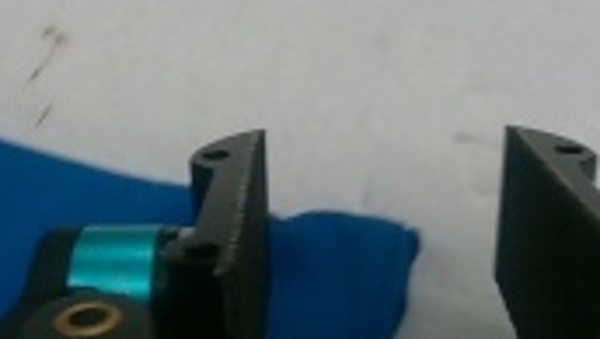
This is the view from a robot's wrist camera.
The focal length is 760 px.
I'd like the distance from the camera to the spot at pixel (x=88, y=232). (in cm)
8.6 cm.
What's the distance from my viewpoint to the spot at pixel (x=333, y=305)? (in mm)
113 mm.
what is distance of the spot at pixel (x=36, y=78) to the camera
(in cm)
16.2 cm.
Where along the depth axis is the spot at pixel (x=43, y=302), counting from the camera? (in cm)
7.8 cm.
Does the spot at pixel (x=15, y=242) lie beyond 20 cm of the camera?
No.
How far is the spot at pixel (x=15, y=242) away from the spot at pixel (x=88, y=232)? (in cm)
5.1 cm.
